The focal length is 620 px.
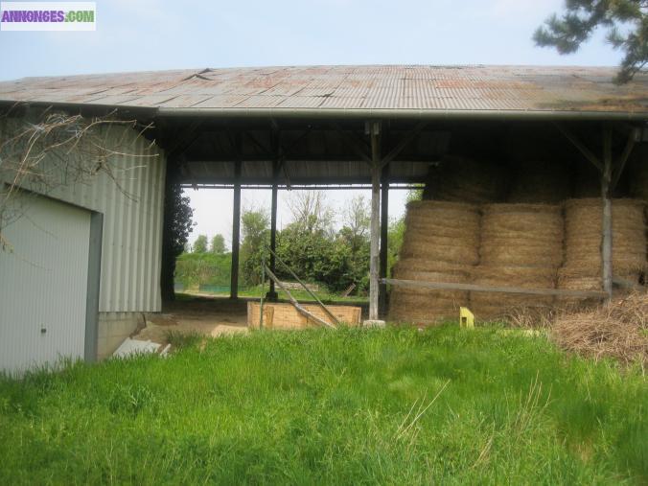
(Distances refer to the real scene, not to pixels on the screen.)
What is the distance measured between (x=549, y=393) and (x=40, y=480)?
3.70 metres

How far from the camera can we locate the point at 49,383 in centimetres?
579

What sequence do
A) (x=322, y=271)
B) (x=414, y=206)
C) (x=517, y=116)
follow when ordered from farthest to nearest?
(x=322, y=271), (x=414, y=206), (x=517, y=116)

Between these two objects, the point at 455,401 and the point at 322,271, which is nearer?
the point at 455,401

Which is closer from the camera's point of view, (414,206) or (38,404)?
(38,404)

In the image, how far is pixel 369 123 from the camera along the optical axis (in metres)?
8.90

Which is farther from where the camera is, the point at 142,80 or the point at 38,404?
the point at 142,80

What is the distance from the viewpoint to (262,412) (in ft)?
15.9

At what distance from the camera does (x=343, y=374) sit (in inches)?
240

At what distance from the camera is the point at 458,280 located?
9689 millimetres

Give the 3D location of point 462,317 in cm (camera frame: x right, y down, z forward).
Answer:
(191, 103, 860)

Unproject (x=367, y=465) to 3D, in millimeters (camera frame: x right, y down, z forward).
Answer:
(255, 1300, 3635)

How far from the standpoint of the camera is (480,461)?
3747 millimetres

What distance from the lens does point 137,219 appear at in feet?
31.2

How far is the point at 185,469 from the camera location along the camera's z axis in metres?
3.74

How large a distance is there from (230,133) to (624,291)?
30.2ft

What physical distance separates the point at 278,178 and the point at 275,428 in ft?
37.6

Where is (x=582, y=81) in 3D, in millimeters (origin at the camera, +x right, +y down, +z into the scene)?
(4952, -3106, 11926)

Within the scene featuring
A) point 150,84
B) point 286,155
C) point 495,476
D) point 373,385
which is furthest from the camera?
point 286,155

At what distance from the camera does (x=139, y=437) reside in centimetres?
430

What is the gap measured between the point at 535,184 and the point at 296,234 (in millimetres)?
15132

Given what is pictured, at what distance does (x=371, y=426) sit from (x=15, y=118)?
505 centimetres

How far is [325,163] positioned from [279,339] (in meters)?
9.00
